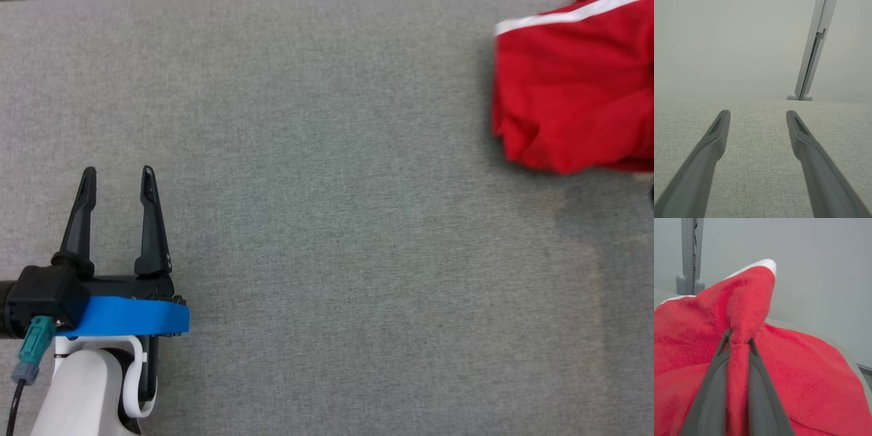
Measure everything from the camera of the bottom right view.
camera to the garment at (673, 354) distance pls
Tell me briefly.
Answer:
Measured from the camera, the garment at (673, 354) is 5.8 inches away.
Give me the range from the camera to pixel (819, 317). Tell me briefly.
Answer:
Pixel (819, 317) has a depth from the camera of 24.7 inches.
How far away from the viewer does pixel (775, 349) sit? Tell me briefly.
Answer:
Pixel (775, 349) appears at a camera distance of 8.5 inches.
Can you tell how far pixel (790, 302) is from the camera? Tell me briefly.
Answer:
The estimated depth of pixel (790, 302) from the camera is 22.7 inches.
